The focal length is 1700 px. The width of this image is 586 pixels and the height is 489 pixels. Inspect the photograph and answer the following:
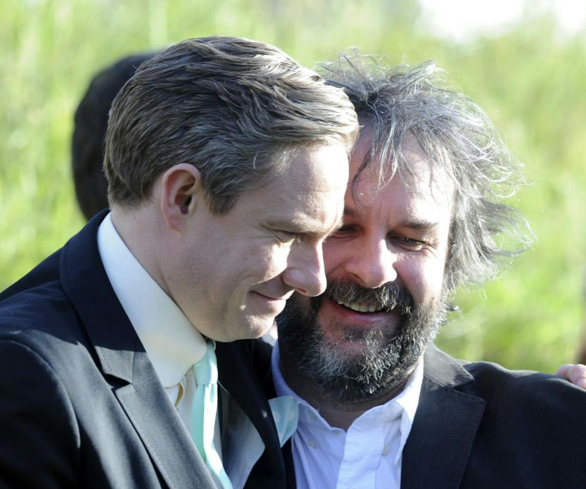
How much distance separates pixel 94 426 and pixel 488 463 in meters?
1.63

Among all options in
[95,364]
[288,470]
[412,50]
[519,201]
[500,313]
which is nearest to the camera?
[95,364]

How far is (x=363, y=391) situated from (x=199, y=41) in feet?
4.89

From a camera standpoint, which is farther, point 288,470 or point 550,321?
point 550,321

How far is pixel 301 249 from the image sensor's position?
13.9 ft

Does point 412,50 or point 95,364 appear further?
point 412,50

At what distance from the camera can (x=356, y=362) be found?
5.09 meters

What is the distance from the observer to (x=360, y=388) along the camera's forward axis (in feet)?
17.0

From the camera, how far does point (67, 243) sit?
4203mm

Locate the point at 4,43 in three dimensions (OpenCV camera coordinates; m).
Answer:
(-1.81, -1.26, 10.63)

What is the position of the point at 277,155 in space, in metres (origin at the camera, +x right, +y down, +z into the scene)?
(-0.04, -0.21, 4.00)

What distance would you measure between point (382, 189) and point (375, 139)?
0.74 feet

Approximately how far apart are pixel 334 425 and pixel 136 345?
1.47 metres

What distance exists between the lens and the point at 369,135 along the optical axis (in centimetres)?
519

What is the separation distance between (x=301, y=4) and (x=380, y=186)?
553 inches

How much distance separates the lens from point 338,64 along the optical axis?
605cm

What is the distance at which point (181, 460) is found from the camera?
3841 mm

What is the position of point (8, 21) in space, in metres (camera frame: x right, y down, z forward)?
(-1.80, -1.41, 10.77)

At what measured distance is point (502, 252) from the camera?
21.2ft

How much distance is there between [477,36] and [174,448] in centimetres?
1784

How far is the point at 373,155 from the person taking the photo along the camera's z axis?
5090 millimetres

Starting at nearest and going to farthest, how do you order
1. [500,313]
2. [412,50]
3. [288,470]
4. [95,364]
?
[95,364], [288,470], [500,313], [412,50]

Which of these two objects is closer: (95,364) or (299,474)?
(95,364)
